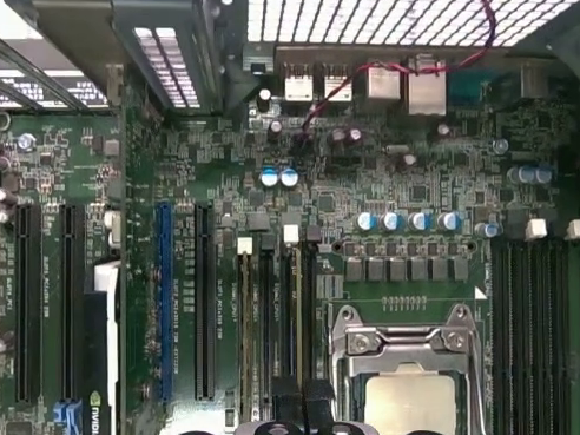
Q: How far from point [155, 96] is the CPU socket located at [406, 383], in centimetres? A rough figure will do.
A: 17 cm
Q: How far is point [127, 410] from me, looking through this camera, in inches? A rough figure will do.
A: 6 in
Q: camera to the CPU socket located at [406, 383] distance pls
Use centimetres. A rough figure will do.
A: 22 cm
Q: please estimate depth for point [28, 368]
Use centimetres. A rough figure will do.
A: 20 cm
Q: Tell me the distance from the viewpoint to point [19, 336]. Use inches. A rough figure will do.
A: 8 in
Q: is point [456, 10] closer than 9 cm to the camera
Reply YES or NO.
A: NO
